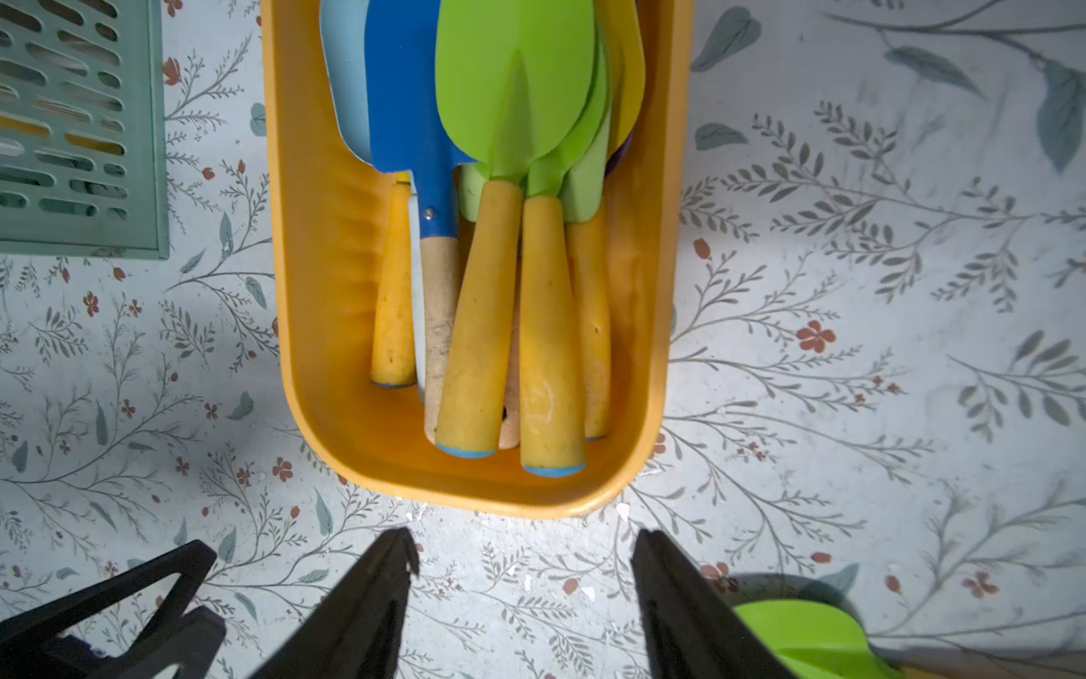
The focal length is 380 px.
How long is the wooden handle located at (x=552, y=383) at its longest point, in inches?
4.1 in end to end.
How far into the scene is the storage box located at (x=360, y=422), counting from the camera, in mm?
The storage box located at (x=360, y=422) sits about 194 mm away.
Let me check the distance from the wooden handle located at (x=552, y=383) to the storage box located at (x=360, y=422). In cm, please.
Close to 11.0 cm.
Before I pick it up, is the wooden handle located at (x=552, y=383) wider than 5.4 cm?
No
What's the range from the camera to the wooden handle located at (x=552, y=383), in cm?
About 14.3 cm from the camera.
